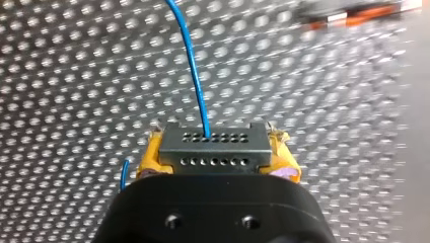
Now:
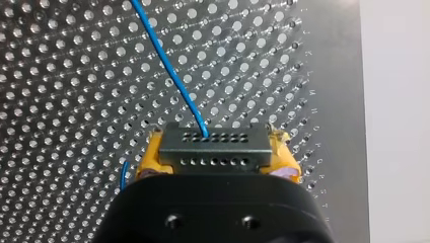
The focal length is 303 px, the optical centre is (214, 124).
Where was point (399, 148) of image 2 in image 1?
out of view
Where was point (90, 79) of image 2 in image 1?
[166, 102]
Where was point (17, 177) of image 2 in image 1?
[77, 195]
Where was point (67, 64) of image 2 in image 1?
[144, 86]
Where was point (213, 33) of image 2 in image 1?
[302, 62]
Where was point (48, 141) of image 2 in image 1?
[114, 161]
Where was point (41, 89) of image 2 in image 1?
[113, 109]
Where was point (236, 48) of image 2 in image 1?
[325, 77]
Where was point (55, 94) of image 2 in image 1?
[127, 115]
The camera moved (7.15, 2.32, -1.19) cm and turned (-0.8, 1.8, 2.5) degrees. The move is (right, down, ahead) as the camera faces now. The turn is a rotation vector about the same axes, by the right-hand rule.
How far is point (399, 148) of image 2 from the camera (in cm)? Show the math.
In image 1: out of view, so can't triangulate
Depth by eye ≈ 33.1 cm
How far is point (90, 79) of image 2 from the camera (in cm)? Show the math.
In image 1: (166, 102)
Lens distortion: small
Corrected for the turn = (166, 102) rotated by (0.8, -1.8, -2.5) degrees = (155, 100)
Shift in x = 155 - 90 = 65 px
Pixels from centre = 155 - 214 = -59 px
Depth = (focal length * move right - pixels from centre * move ahead) / shift = (303 * 7.15 - (-59) * (-1.19)) / 65 = (2166.45 - 70.21) / 65 = 2096.24 / 65 = 32.2 cm
